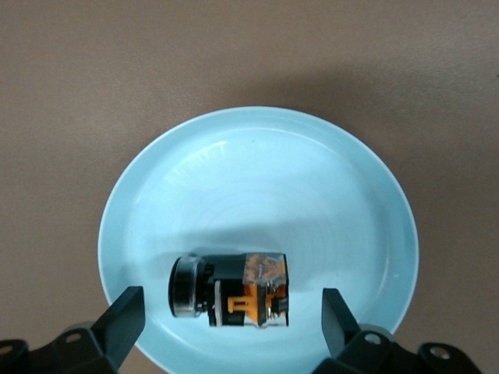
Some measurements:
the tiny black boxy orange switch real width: 0.040 m
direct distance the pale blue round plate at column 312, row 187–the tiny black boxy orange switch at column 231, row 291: 0.074 m
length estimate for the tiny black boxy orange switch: 0.065 m
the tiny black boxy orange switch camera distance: 0.162 m
